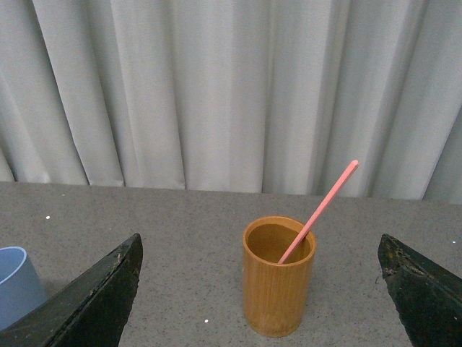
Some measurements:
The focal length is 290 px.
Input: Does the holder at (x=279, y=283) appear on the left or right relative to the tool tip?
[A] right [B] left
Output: [A] right
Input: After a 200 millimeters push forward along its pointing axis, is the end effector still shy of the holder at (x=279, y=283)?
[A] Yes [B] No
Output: [B] No
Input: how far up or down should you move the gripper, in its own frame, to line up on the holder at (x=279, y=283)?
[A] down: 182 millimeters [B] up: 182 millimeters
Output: [A] down: 182 millimeters
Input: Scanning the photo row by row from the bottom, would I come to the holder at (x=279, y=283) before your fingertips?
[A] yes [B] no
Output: [A] yes
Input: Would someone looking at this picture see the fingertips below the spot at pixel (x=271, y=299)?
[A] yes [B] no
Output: [B] no
